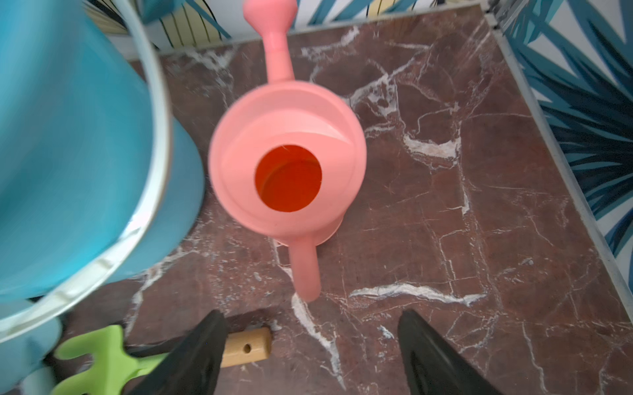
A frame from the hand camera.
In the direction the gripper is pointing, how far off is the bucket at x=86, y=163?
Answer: 4.4 cm
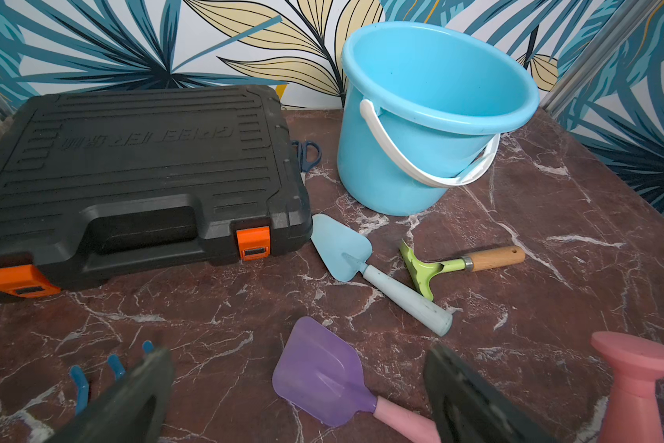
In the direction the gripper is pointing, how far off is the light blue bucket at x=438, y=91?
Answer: 36.4 cm
